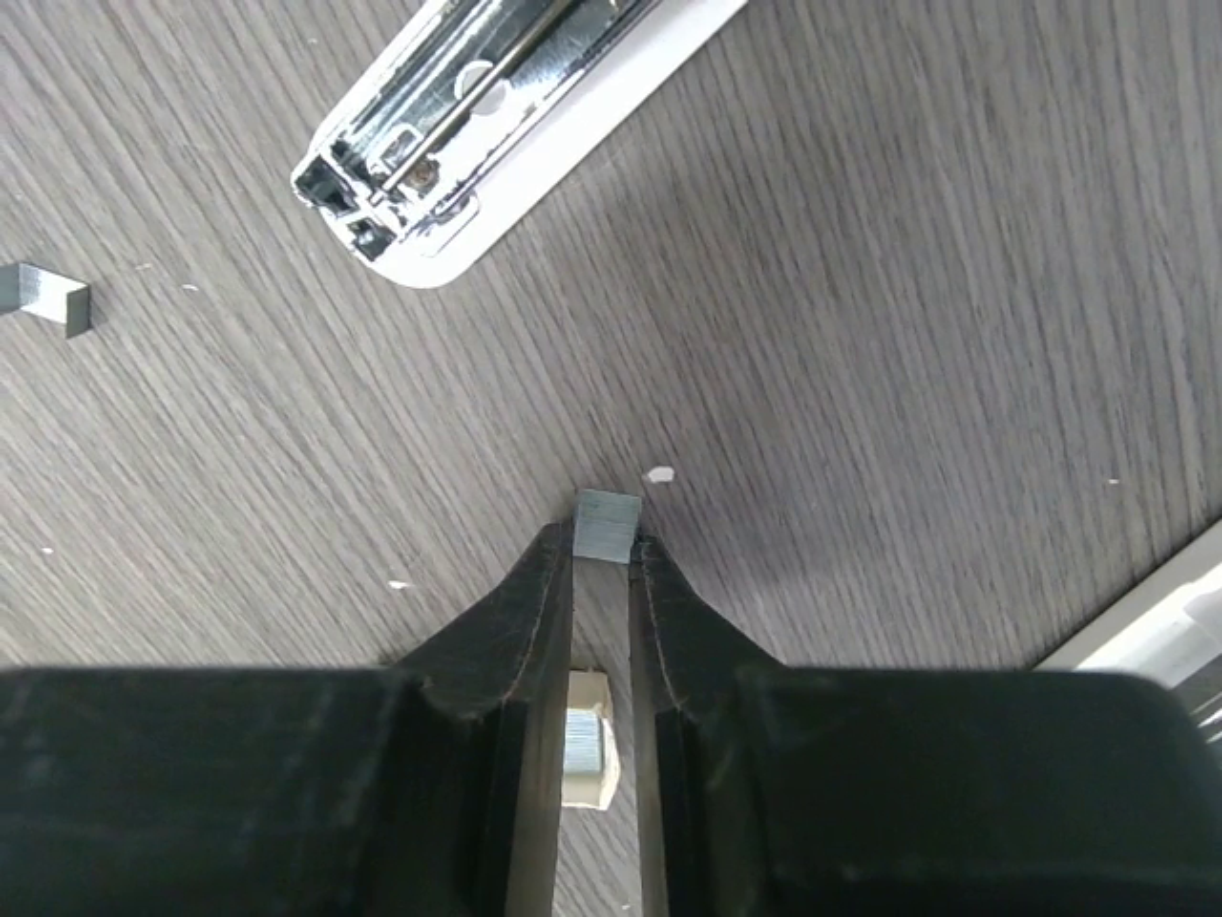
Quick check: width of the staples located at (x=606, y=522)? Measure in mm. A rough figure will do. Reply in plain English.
About 12 millimeters across.
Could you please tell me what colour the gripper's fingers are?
Black or dark grey
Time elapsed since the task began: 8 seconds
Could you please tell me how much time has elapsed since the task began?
8 seconds have elapsed since the task began.
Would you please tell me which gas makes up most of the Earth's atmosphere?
Nitrogen makes up most of the Earth's atmosphere.
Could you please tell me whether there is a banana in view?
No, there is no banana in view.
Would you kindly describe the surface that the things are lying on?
They are lying on a greyish-brown surface with a streaky wood-grain pattern.
